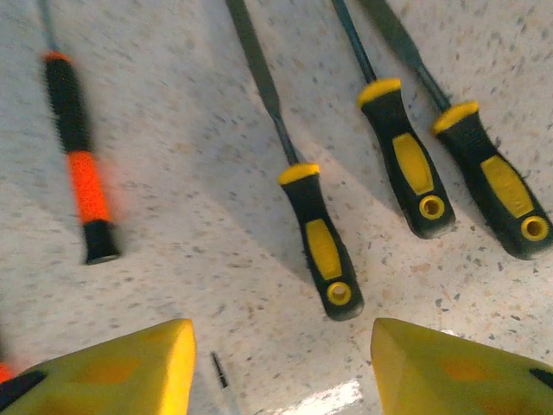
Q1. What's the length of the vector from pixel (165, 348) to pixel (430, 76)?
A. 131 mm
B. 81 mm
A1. A.

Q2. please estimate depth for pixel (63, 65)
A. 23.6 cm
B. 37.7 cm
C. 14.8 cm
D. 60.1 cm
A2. C.

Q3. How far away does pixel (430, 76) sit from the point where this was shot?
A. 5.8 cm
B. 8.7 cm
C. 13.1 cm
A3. C.

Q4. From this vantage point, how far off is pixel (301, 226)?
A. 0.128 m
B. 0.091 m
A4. A.

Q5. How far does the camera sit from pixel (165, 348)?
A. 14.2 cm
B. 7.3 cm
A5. B.

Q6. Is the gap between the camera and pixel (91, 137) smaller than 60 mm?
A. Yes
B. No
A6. B.

